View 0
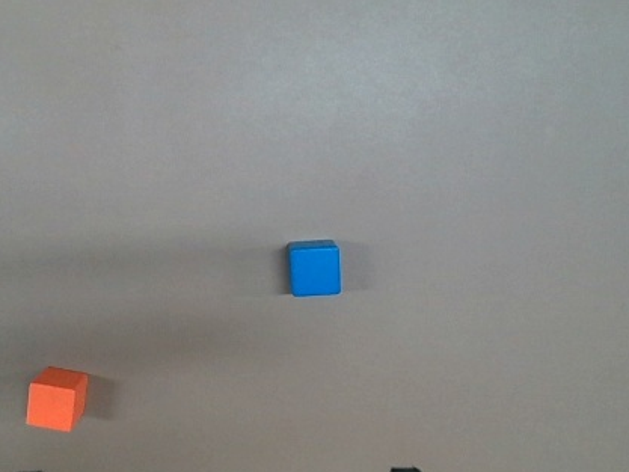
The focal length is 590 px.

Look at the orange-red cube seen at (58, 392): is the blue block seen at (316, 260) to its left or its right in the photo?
Right.
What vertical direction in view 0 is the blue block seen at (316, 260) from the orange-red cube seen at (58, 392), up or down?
Up.
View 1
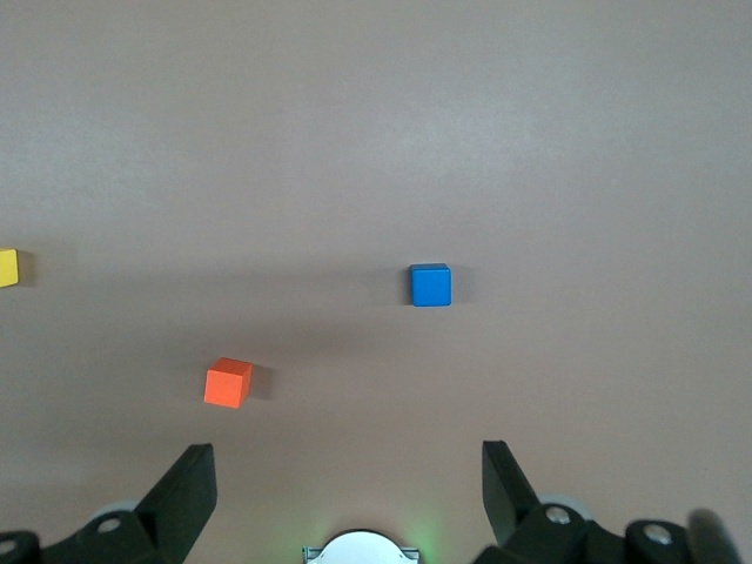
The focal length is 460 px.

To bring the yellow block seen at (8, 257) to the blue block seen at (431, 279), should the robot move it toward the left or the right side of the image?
Right.
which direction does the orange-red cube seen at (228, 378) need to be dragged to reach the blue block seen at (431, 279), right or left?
Right.
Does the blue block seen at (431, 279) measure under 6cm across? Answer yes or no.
Yes.
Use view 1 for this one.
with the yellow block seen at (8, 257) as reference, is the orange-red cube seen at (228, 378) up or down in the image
Down.
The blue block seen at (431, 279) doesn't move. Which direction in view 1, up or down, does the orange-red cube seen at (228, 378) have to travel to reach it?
Up.
